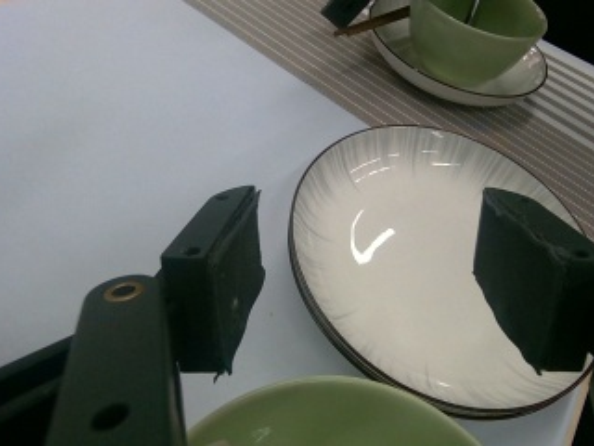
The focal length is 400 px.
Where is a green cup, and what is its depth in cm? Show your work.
Position in the image: (466, 51)
Edge pixels: (413, 43), (535, 43)
Span in the image = 535 - 413 = 122 px
True span ≈ 10.1 cm
Depth = focal length × true span / span in the image = 400 × 10.1 / 122 = 33.1 cm
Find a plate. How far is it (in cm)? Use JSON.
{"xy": [385, 207], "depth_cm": 26.1}
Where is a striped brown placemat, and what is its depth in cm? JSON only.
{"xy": [574, 132], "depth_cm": 38.5}
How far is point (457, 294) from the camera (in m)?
0.236
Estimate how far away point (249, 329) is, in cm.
21.0
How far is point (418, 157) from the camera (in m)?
0.279
